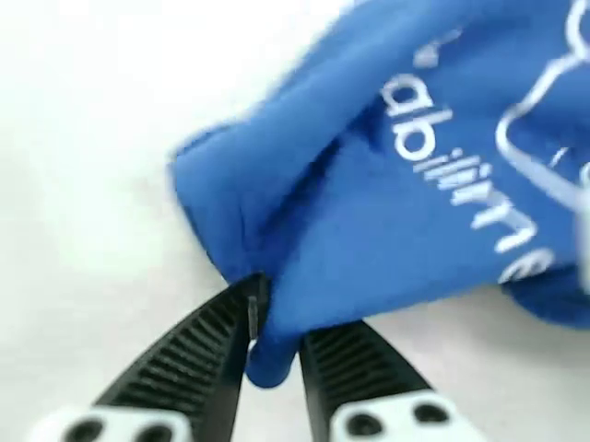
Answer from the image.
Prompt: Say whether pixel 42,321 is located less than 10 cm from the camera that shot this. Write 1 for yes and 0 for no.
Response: 0

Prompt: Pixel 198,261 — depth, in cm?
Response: 17.3 cm

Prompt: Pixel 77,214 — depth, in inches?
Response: 6.8 in

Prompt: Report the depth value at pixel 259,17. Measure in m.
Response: 0.155 m

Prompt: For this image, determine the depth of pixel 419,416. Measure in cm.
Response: 7.7 cm

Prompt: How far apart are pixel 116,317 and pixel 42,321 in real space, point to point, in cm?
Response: 3.4 cm

